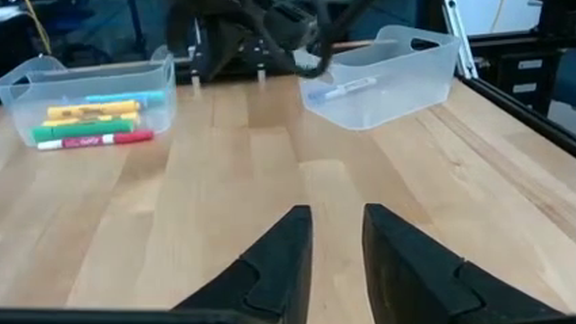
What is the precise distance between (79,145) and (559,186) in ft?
1.75

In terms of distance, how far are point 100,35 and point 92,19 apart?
120 mm

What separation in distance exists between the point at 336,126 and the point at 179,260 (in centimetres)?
27.6

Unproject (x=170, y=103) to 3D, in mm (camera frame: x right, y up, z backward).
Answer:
(-149, 74, -558)

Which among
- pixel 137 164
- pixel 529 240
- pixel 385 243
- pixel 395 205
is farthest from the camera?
pixel 137 164

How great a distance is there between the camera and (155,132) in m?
0.56

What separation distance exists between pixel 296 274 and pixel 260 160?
41.8cm

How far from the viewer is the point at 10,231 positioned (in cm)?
39.6

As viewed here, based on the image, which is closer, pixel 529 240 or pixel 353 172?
pixel 529 240

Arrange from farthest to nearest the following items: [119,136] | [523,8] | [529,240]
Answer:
[523,8]
[119,136]
[529,240]

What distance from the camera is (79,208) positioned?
42.3 centimetres

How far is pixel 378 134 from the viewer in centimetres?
52.2

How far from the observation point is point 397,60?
511mm

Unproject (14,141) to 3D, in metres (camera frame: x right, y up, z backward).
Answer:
(-0.354, 0.027, -0.572)

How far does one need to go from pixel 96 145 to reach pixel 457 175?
42.1 centimetres

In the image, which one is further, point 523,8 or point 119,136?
point 523,8

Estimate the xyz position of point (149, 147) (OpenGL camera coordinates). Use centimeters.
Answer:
(-16.6, 1.8, -53.2)

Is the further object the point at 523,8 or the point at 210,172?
the point at 523,8

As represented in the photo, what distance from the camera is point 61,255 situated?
36.3 centimetres

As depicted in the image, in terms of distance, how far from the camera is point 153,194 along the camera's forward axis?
437mm

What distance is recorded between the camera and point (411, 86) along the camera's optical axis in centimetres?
54.6

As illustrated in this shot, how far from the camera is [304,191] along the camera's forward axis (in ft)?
1.39

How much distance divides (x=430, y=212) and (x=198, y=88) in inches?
17.92
